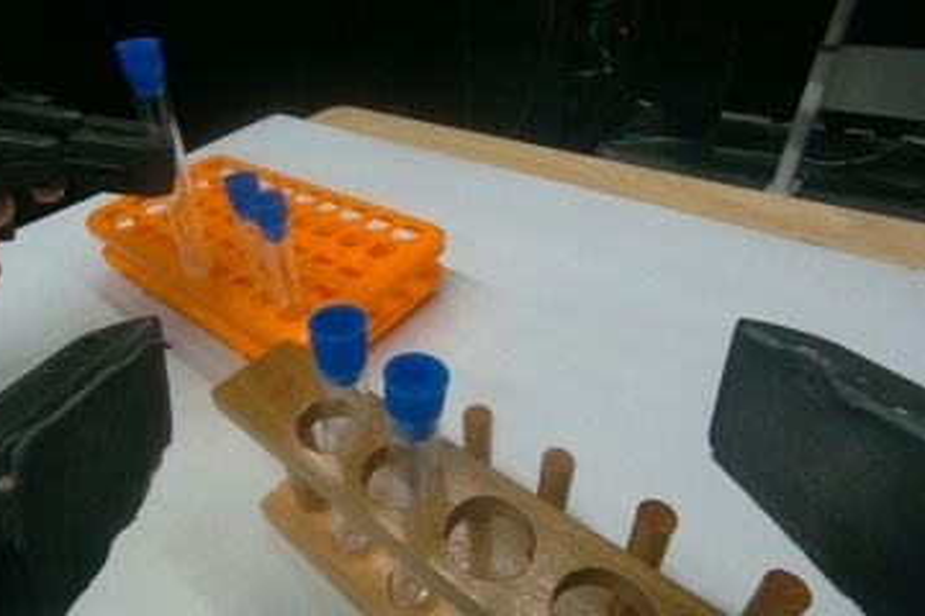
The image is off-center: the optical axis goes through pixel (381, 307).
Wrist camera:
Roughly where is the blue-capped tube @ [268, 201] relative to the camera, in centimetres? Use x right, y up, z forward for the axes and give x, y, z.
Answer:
[-4.9, 4.6, 24.3]
